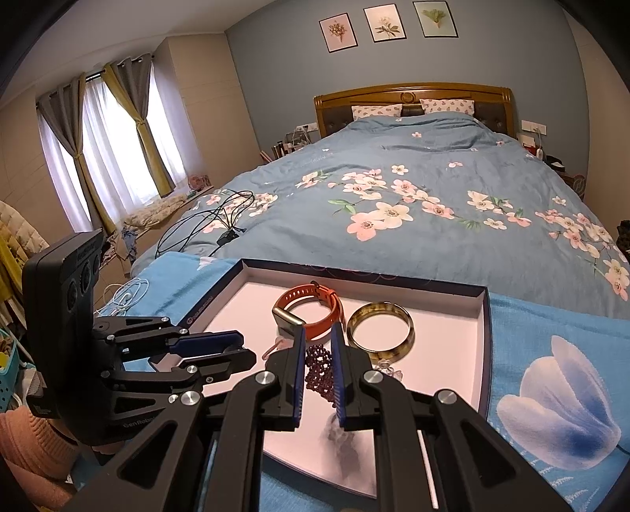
Is pixel (134,330) more distant from the camera than 0.1 m? Return a boolean. True
I'd like the distance from the camera to pixel (310,402). A rough figure will do. Tell me briefly. The range from the camera to pixel (310,402) is 0.18 m.
what depth is pixel (363,87) at
A rough figure will do. Tell me briefly. The depth of pixel (363,87) is 1.68 m.
Is pixel (490,353) more in the foreground than pixel (380,146)? Return a boolean. True
From the camera's viewpoint, is pixel (474,273) closer in than pixel (199,144)? Return a boolean. True
